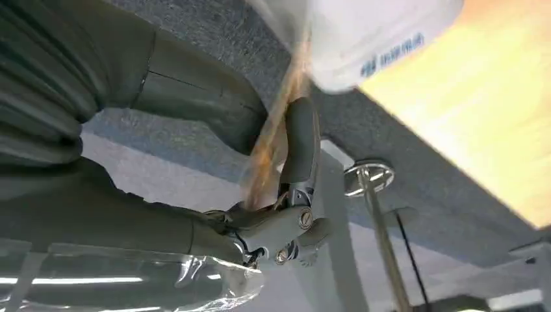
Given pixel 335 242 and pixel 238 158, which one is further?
pixel 238 158

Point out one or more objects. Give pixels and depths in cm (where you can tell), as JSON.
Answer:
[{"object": "thin brownish card", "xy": [272, 149]}, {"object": "sensor box", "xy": [370, 39], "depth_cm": 15.0}]

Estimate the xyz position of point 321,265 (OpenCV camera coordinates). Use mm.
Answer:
(176, 418, 1089)

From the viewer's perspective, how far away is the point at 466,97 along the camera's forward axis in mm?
220

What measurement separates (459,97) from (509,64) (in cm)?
3.7

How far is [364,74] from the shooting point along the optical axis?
0.168 metres

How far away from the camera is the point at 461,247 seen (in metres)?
2.759

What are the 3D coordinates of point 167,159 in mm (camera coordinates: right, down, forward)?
(-538, 8, 1400)

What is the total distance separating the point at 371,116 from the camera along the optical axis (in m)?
1.243

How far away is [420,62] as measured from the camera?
0.193m

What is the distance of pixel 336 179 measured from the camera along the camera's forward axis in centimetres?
139.8

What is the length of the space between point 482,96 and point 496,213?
2611 mm

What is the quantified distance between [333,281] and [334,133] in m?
0.635

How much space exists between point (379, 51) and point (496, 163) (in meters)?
0.232

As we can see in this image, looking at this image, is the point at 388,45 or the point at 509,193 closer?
the point at 388,45

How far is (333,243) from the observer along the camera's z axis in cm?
113.3

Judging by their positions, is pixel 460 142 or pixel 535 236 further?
pixel 535 236

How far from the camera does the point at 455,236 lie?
2.521 m
